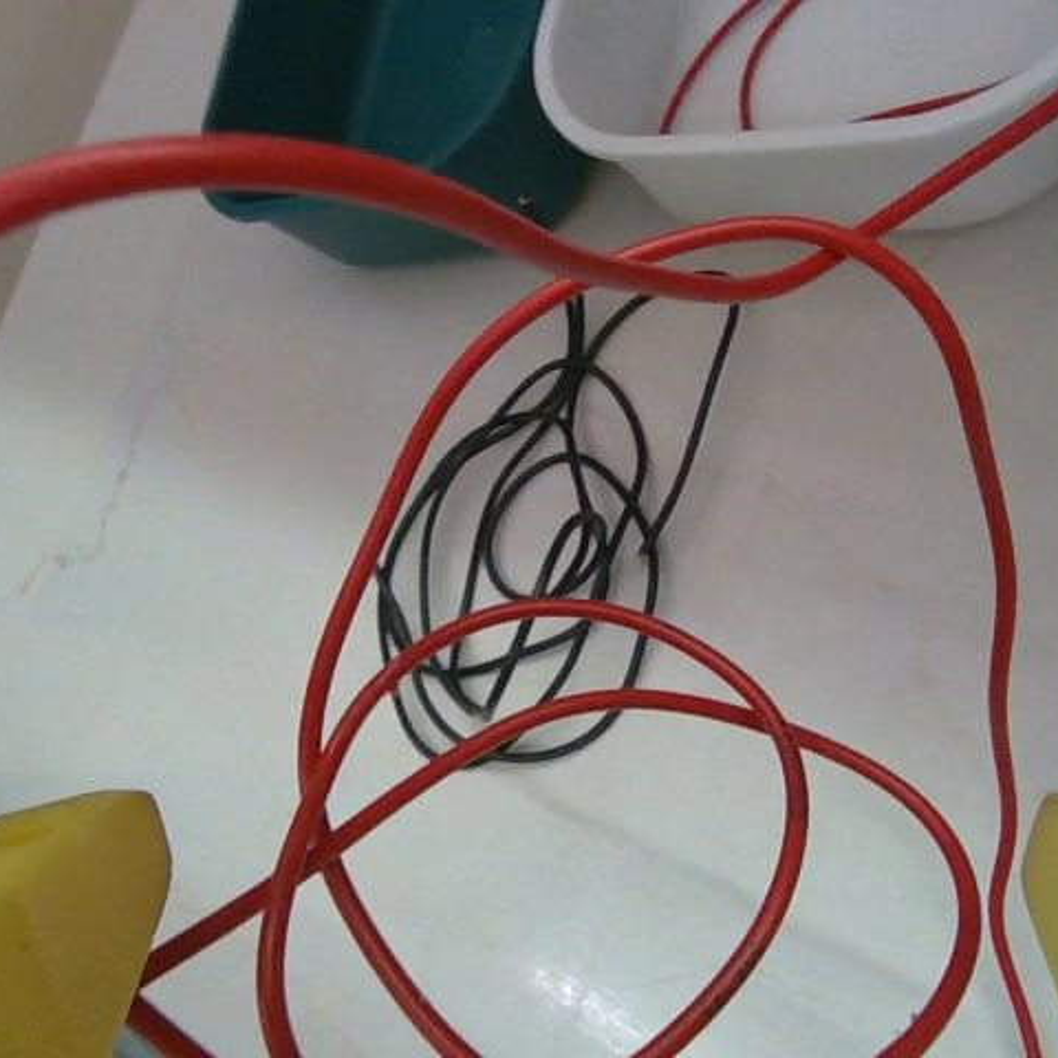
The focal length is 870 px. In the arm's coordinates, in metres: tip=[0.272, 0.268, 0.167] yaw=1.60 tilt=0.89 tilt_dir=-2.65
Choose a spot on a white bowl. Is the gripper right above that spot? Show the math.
White bowl: pixel (611, 56)
Where the gripper would land: (885, 817)
Error right in the image ≈ -0.055 m
Error up in the image ≈ 0.235 m
Image right, in the arm's axes = (cos(yaw), sin(yaw)) = (cos(1.60), sin(1.60)) = (-0.029, 1.000)
Image up, in the arm's axes = (-sin(yaw), cos(yaw)) = (-1.000, -0.029)
Move = error right * image right + error up * image up = -0.055 * (-0.029, 1.000) + 0.235 * (-1.000, -0.029) = (-0.233, -0.062) m
Target = tip + move = (0.272, 0.268) + (-0.233, -0.062) = (0.039, 0.206) m
Length of the move = sqrt((-0.233)^2 + (-0.062)^2) = 0.241 m
Lined up (within 0.02 m)? 0.241 >= 0.02, so no
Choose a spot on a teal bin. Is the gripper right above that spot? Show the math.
Teal bin: pixel (424, 82)
Where the gripper would land: (885, 817)
Error right in the image ≈ -0.166 m
Error up in the image ≈ 0.307 m
Image right, in the arm's axes = (cos(yaw), sin(yaw)) = (cos(1.60), sin(1.60)) = (-0.029, 1.000)
Image up, in the arm's axes = (-sin(yaw), cos(yaw)) = (-1.000, -0.029)
Move = error right * image right + error up * image up = -0.166 * (-0.029, 1.000) + 0.307 * (-1.000, -0.029) = (-0.302, -0.175) m
Target = tip + move = (0.272, 0.268) + (-0.302, -0.175) = (-0.030, 0.093) m
Length of the move = sqrt((-0.302)^2 + (-0.175)^2) = 0.349 m
Lined up (within 0.02 m)? 0.349 >= 0.02, so no
